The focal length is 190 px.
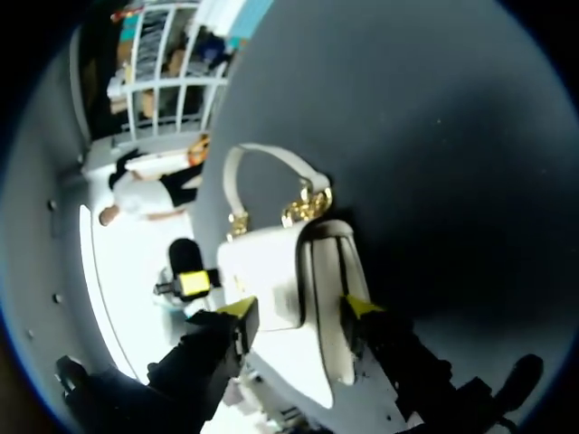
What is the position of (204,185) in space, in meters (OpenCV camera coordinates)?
(-0.248, -0.105, 0.458)

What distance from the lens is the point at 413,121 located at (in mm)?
74

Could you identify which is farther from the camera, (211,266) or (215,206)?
(211,266)

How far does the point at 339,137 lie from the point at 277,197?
0.09 metres

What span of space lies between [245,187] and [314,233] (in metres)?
0.17

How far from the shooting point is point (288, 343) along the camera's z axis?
0.11 metres

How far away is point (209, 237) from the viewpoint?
529 millimetres

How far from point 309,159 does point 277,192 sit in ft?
0.18

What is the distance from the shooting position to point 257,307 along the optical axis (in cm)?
10.9

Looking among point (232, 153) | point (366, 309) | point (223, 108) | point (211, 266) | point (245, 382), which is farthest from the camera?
point (245, 382)

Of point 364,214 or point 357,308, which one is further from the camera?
point 364,214

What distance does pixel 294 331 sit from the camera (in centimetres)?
10.2

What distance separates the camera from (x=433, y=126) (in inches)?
2.62

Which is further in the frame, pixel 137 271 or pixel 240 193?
pixel 137 271

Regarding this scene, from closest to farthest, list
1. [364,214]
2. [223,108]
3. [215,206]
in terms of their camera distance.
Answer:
[364,214] → [223,108] → [215,206]

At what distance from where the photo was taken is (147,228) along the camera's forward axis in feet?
7.38

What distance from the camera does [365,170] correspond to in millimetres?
106

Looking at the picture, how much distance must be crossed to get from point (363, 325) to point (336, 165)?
97 millimetres

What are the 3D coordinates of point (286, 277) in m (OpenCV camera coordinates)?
(-0.007, 0.028, 0.103)

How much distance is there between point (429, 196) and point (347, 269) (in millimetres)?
64

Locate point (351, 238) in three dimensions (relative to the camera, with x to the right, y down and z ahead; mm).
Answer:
(32, 8, 113)

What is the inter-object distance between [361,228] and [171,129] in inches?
156.90

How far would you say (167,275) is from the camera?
0.29m
